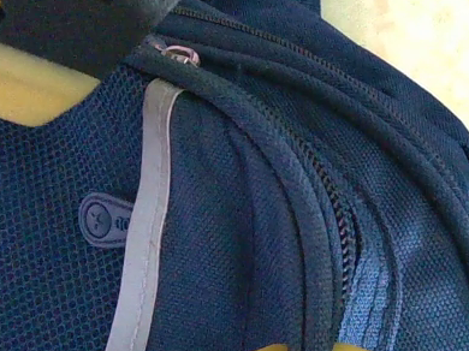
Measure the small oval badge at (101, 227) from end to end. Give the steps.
True size ≈ 1.3 cm
Opposite edges: (98, 247), (108, 195)
Apparent size = sqrt((108 - 98)^2 + (247 - 195)^2) = 53 px
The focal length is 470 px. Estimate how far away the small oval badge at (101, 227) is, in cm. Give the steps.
Distance = focal length * true size / apparent size = 470 * 1.3 / 53 = 11.5 cm
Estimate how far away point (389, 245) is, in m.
0.107
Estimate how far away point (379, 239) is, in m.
0.107
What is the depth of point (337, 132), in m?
0.122
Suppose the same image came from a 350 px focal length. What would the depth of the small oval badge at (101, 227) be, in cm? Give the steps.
Distance = focal length * true size / apparent size = 350 * 1.3 / 53 = 8.6 cm
